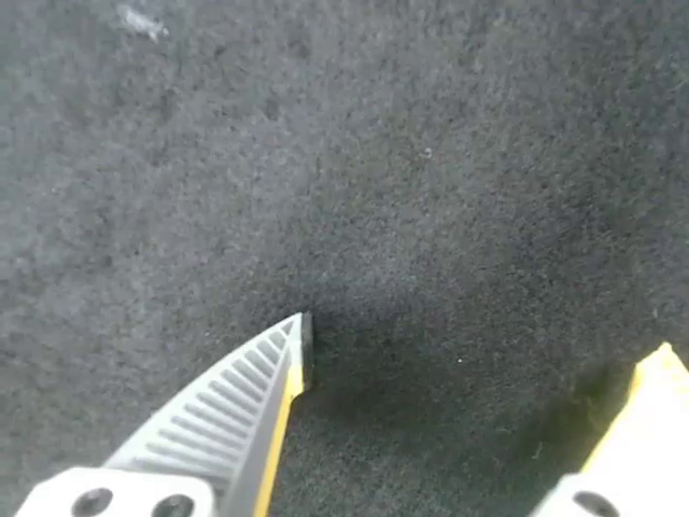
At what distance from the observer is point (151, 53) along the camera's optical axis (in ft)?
0.340

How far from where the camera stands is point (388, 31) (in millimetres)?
105

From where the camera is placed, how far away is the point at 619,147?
0.113 meters

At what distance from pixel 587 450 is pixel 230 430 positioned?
0.324 ft

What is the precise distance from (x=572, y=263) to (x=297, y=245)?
0.067m

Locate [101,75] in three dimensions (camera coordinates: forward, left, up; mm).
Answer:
(104, 49, 37)

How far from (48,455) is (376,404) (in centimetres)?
8.3

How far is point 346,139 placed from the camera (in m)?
0.109

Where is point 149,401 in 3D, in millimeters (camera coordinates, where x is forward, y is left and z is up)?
(121, 46, -36)

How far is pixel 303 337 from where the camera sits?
0.112m

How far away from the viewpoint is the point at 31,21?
10.1 centimetres

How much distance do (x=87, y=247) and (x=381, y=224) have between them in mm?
67

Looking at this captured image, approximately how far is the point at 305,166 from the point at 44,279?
0.214 ft

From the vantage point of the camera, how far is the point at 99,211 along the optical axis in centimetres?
11.0

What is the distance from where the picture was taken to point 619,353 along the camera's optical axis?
12.5cm

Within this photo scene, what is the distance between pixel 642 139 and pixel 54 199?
134mm

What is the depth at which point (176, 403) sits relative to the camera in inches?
3.66

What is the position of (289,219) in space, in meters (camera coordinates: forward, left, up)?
(0.113, 0.010, 0.008)
